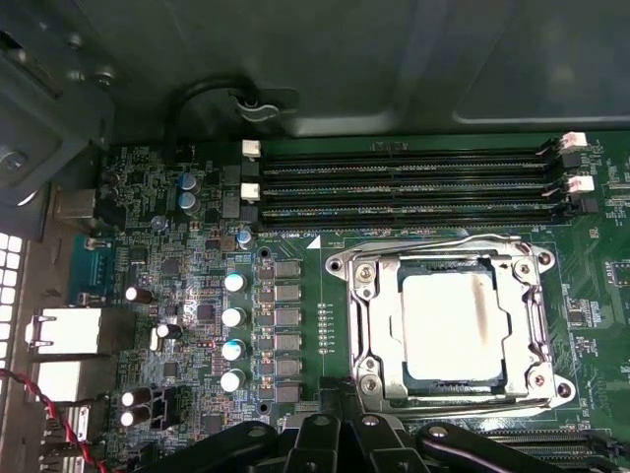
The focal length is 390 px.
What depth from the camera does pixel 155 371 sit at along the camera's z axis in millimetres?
168

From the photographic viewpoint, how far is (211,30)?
0.126 meters

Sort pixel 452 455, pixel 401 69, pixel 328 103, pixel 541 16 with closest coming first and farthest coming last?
pixel 452 455 < pixel 541 16 < pixel 401 69 < pixel 328 103

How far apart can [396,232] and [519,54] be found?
8.3 cm

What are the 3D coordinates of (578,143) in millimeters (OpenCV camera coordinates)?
(114, -43, 167)

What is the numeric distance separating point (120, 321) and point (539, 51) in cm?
19.1

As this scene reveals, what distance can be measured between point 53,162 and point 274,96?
0.087 metres

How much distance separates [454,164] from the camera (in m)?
0.184

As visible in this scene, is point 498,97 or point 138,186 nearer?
point 498,97

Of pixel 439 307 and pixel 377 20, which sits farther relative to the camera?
pixel 439 307

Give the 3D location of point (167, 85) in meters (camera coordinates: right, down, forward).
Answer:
(-0.058, -0.061, 0.151)

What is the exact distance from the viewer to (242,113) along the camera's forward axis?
17.1cm

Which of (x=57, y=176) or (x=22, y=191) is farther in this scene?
(x=57, y=176)

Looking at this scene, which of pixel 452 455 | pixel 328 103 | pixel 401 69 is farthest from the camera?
pixel 328 103

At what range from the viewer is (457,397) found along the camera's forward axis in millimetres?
158

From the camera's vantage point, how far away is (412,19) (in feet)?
0.406

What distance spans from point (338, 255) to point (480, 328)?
6.7 cm

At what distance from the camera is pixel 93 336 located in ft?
0.471

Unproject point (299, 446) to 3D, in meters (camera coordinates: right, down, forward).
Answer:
(-0.004, 0.050, 0.094)

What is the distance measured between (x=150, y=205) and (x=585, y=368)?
0.681 ft

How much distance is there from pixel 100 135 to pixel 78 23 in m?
0.041

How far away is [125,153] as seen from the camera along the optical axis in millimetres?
191

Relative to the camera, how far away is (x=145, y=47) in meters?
0.132
